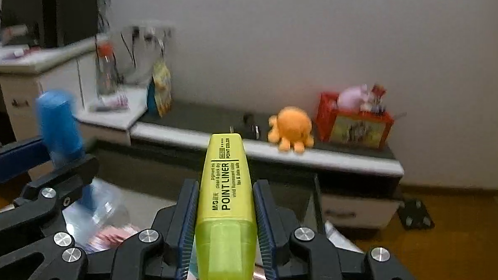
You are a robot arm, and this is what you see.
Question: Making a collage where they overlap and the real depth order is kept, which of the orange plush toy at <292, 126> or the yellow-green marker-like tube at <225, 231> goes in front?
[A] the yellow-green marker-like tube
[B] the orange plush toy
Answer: [A] the yellow-green marker-like tube

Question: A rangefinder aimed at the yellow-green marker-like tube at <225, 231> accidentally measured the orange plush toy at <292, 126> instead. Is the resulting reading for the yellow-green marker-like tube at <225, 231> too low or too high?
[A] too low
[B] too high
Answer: [B] too high

